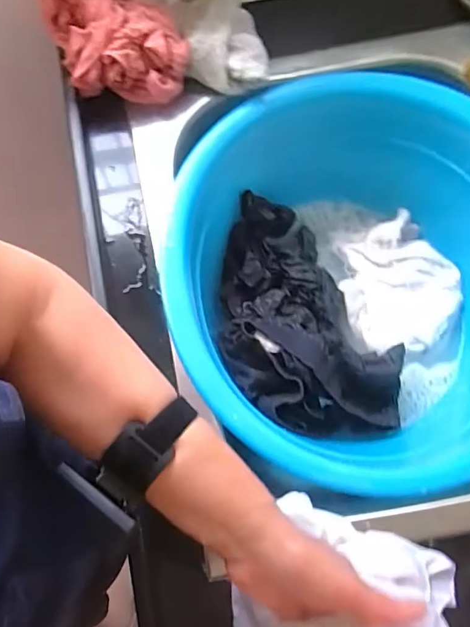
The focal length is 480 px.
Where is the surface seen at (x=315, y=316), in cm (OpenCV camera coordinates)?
(10.5, 0.9, 64.0)

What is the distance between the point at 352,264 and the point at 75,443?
499mm

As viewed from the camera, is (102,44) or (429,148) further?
(429,148)

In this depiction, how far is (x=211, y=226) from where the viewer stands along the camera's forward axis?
2.096 feet

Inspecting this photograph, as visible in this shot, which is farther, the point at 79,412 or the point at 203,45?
the point at 203,45

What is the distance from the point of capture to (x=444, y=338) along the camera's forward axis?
648mm

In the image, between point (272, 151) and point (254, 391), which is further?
point (272, 151)

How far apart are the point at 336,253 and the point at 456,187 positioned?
166mm

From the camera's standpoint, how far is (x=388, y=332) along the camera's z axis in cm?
65.1

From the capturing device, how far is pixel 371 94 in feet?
2.014

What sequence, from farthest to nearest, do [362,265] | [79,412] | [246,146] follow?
[362,265] → [246,146] → [79,412]

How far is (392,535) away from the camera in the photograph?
42.2cm

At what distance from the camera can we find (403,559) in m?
0.402

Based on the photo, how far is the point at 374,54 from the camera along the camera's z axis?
0.632m

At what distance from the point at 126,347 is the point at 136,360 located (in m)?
0.011

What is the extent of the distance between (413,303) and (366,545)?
13.79 inches

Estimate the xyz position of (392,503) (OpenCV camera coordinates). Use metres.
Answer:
(0.154, 0.188, 0.447)

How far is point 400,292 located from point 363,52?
290 mm

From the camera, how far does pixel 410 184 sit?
26.75 inches

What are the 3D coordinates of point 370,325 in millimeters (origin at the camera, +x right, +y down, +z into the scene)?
(181, 22, 655)

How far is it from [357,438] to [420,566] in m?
0.208

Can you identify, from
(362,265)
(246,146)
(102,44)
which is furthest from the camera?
(362,265)

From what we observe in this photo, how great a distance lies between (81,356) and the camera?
11.37 inches
